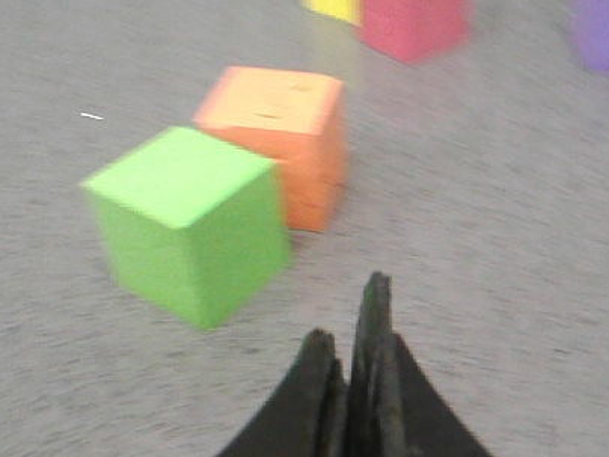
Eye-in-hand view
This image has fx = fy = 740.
Prompt: Depth check: is the point at (220, 98) in front of the point at (285, 450) from the camera's point of view? Return JSON.
Response: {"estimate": false}

Prompt: Distance to the point at (235, 36) exceeds distance to the point at (323, 282) by how much? In mm, please. Return JSON.
Response: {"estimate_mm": 231}

Prompt: Camera-to-point at (134, 382) range? In mm, please. Return JSON.
Response: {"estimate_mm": 325}

Prompt: whats closer to the camera the point at (246, 382) or the point at (501, 248)
Return JSON.
Response: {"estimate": "point at (246, 382)"}

Prompt: Work out how far the point at (323, 282) is from the point at (220, 98). In mm, please. Return JSON.
Response: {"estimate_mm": 110}

